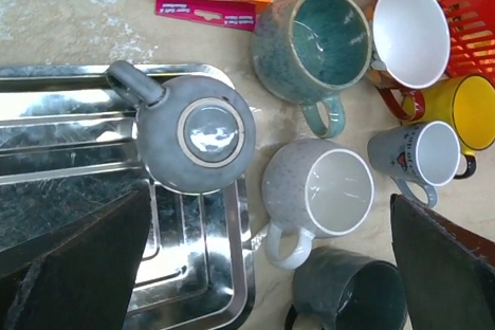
### Depth reading at the white mug seen at (403, 147)? Use a full sentence.
The white mug seen at (403, 147) has a depth from the camera of 43 cm.

### nearest to the jaws — the shiny steel tray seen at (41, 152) or the handle seen at (299, 255)? Use a full sentence.
Considering the shiny steel tray and the handle seen at (299, 255), the one nearest the gripper tips turns out to be the handle.

### If you want to line up with the white mug seen at (403, 147), is it a left or a right move? Use a full sentence.
Aligning the TCP with the white mug seen at (403, 147) requires a shift to the right.

